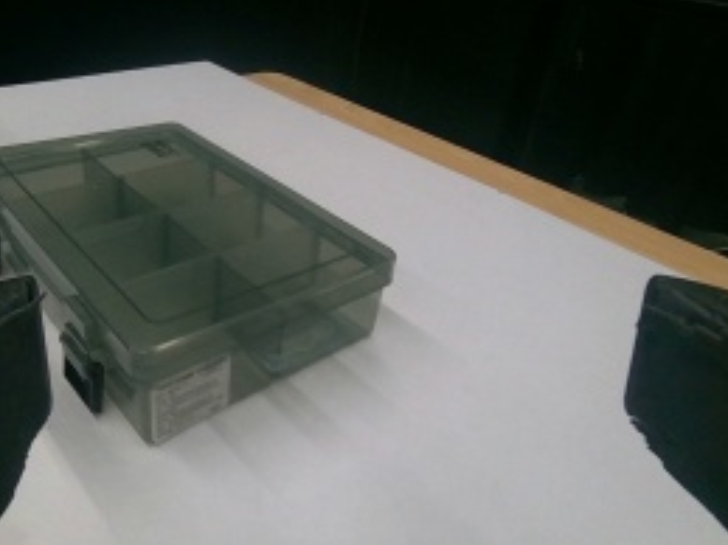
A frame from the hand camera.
z offset point (628, 445) from point (96, 366) ... 5 cm
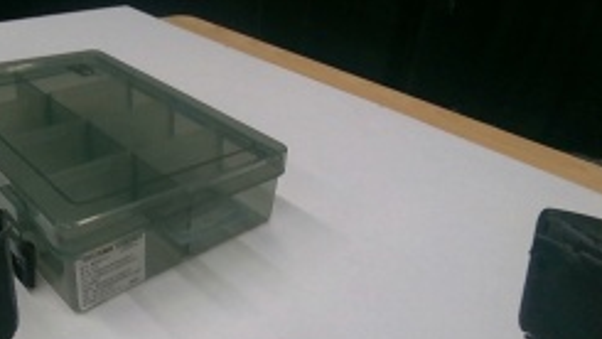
z offset point (507, 20) from point (404, 173) ... 159 cm
